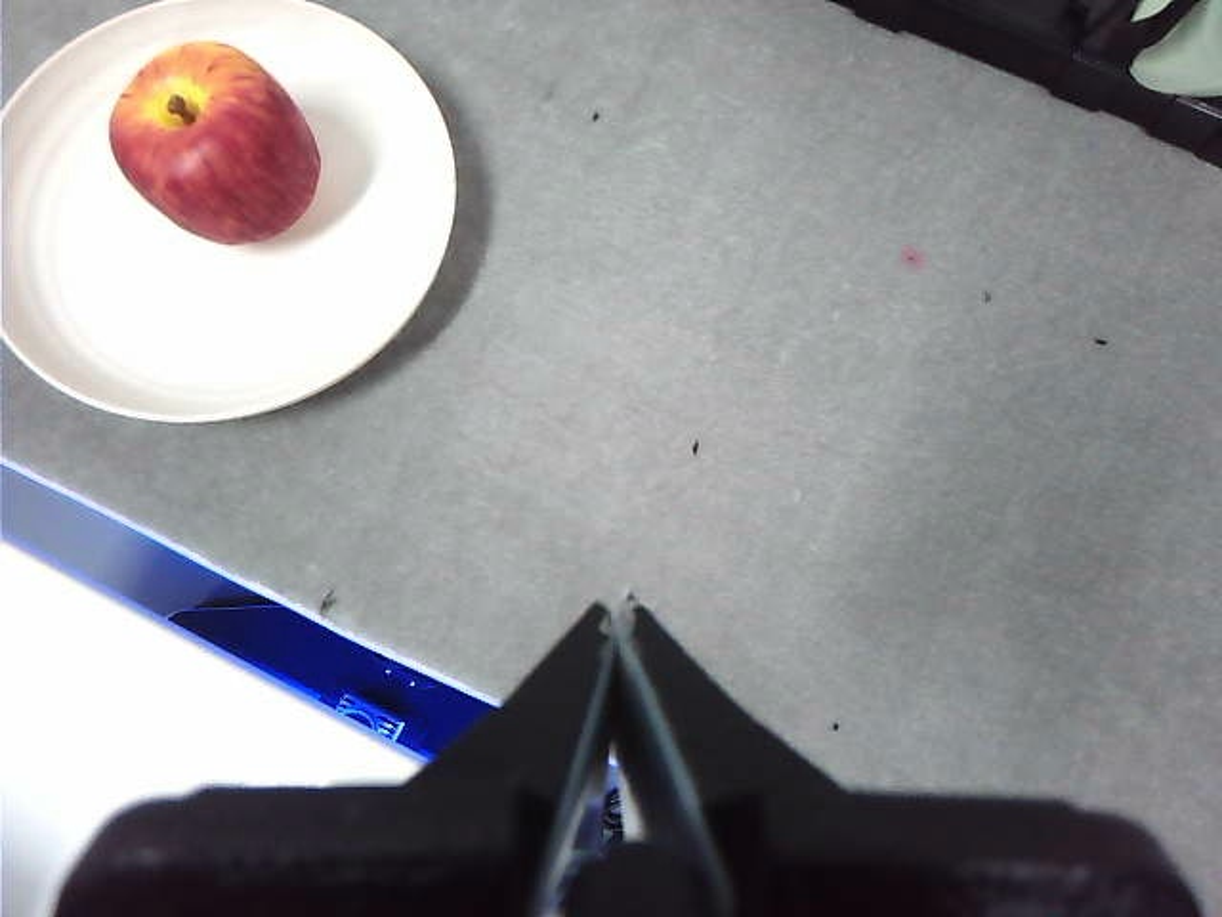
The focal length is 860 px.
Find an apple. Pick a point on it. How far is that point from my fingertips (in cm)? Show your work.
Where the fingertips would meet: at (625, 622), depth: about 13.4 cm
Apple: at (216, 144), depth: about 31.7 cm
Forward = object depth - fingertip depth = 31.7 - 13.4 = 18.3 cm
Right of the fingertips: about -15.0 cm
Down from the fingertips: about -14.0 cm
Total distance = sqrt(forward^2 + right^2 + down^2) = sqrt(18.3^2 + (-15.0)^2 + (-14.0)^2) = 27.5 cm
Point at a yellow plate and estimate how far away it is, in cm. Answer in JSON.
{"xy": [115, 316], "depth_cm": 37.1}
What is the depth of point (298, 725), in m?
0.342
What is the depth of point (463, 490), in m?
0.360
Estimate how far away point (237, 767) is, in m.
0.335
